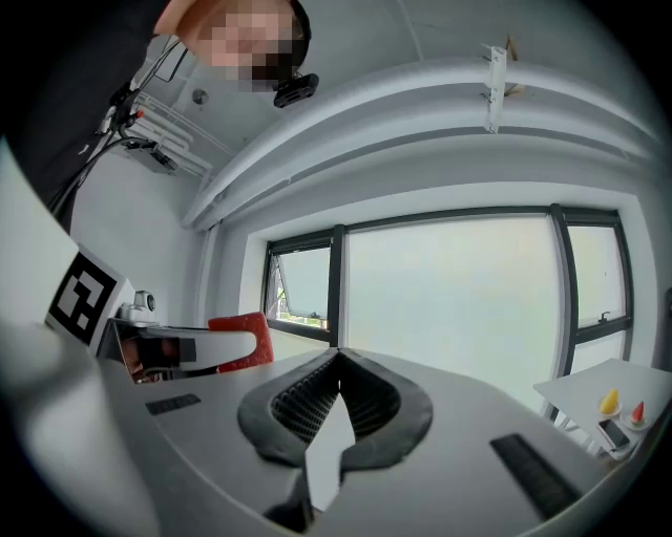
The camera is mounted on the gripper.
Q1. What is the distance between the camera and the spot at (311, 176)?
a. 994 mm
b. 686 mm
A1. a. 994 mm

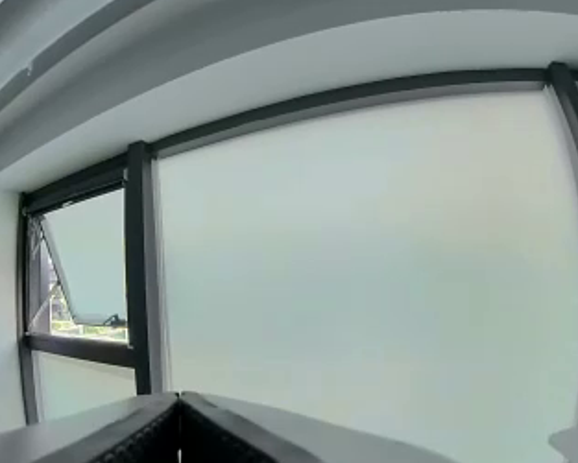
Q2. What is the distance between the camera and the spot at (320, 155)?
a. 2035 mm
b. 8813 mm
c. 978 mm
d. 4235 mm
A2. c. 978 mm

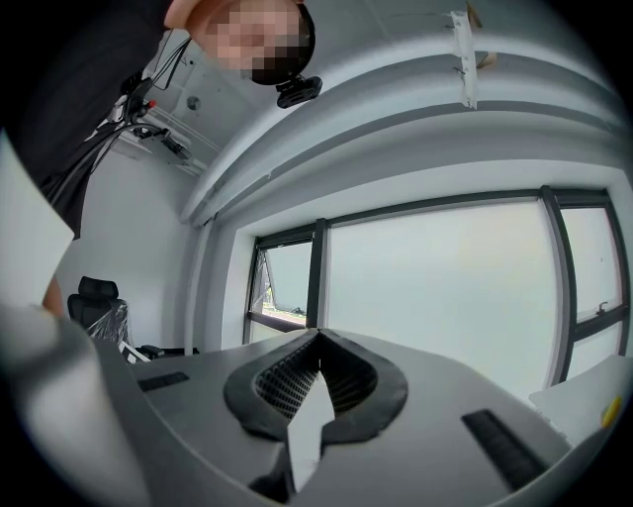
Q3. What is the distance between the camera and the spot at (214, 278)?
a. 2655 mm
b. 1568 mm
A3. b. 1568 mm

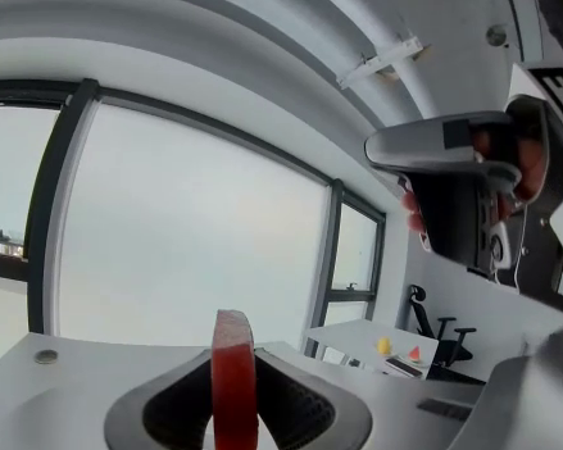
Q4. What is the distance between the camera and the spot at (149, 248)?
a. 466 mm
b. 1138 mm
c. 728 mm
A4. c. 728 mm

